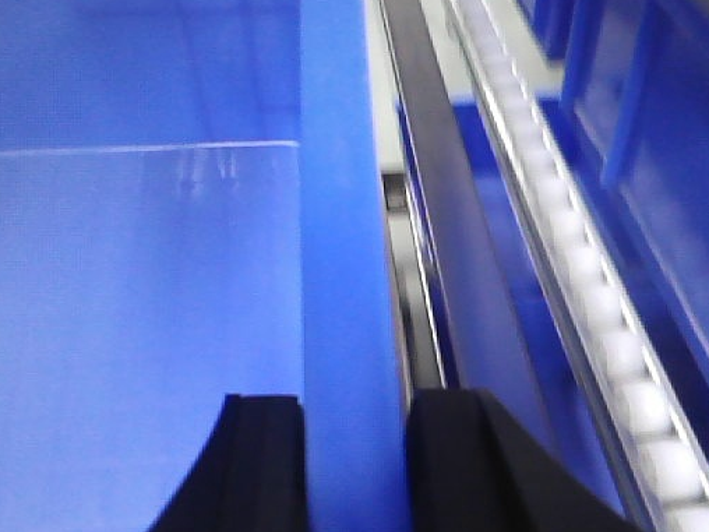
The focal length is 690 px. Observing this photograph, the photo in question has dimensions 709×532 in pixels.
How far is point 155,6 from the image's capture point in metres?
0.253

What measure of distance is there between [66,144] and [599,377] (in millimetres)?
315

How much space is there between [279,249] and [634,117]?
0.270 m

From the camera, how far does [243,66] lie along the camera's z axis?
0.281 metres

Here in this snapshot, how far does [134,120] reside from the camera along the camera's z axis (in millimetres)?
310

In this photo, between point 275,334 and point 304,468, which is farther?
point 275,334

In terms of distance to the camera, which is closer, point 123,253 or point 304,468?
point 304,468

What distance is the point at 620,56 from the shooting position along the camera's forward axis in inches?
18.22

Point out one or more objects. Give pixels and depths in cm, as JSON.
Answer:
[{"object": "roller track", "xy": [574, 298], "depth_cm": 44.2}]

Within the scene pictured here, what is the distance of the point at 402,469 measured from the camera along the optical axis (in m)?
0.109

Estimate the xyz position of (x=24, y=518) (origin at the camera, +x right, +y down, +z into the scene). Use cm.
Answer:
(-11.9, 9.1, 25.2)

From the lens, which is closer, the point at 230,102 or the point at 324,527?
the point at 324,527

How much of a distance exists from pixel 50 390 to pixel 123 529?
0.062 m

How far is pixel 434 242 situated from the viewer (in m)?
0.385

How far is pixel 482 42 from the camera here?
643 mm

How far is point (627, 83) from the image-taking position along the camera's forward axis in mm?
441

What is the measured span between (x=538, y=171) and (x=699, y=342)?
0.180m

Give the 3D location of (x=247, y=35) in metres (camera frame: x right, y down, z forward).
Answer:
(-0.042, -0.090, 0.266)
